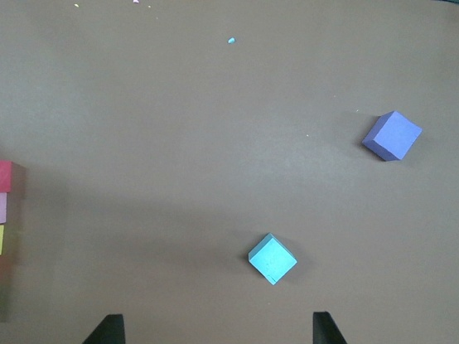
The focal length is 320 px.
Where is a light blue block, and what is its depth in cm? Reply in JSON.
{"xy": [270, 257], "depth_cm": 55.7}
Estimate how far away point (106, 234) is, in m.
0.613
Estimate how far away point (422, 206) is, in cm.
60.2
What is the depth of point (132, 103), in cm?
59.4
